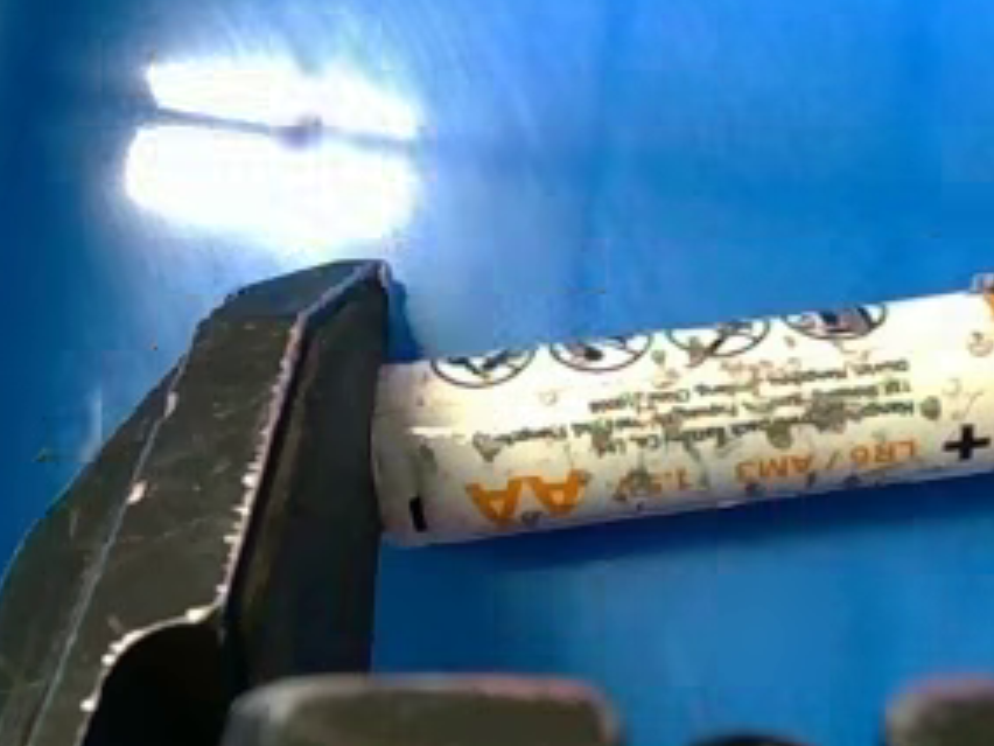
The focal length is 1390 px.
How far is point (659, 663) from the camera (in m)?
0.101
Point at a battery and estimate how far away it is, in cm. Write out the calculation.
Pixel: (852, 397)
Edges: (686, 331), (709, 505)
Span in the image = √((709 − 686)² + (505 − 331)²) = 176 px
True span ≈ 1.3 cm
Depth = focal length × true span ÷ span in the image = 1390 × 1.3 ÷ 176 = 10.3 cm
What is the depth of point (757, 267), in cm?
10.7
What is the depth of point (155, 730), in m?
0.064
